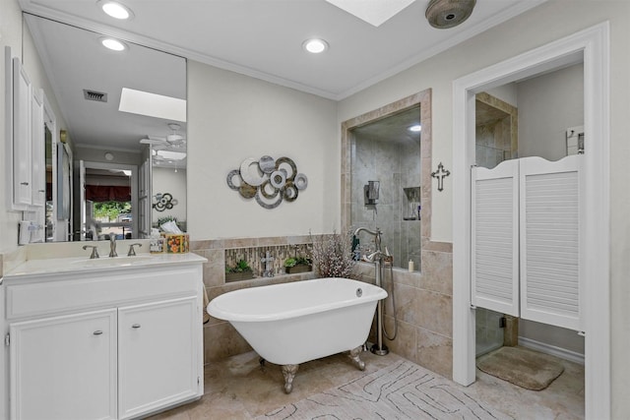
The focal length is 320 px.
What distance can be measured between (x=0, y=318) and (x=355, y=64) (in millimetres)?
2993

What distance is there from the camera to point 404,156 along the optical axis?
398 cm

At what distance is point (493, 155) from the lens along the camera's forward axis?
10.2 feet

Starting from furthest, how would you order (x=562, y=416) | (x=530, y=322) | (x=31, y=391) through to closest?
(x=530, y=322) → (x=562, y=416) → (x=31, y=391)

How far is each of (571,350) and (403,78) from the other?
2.90 metres

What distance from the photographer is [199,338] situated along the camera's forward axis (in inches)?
85.3

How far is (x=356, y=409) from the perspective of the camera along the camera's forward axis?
2125 millimetres

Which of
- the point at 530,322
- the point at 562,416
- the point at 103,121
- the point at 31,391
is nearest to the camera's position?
the point at 31,391

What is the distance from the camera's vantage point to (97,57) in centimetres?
240

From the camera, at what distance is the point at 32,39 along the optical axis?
2152 millimetres

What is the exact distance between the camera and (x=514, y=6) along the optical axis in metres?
2.08

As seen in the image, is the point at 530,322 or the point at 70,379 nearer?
the point at 70,379

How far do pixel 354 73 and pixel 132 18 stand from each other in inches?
74.1

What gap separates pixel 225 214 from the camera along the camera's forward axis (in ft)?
9.64

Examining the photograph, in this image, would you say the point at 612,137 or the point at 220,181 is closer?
the point at 612,137

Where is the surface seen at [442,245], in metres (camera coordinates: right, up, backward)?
(1.03, -0.29, -2.58)

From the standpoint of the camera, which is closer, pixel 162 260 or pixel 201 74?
pixel 162 260

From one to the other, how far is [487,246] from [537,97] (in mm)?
1846

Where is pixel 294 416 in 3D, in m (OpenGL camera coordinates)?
(-0.13, -1.32, -2.05)

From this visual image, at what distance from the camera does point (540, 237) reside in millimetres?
2107

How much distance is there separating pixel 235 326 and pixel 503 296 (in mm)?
1908

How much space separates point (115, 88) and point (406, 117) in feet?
8.60

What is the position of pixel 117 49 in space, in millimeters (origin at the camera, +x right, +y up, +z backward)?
(-1491, 1212, -2422)
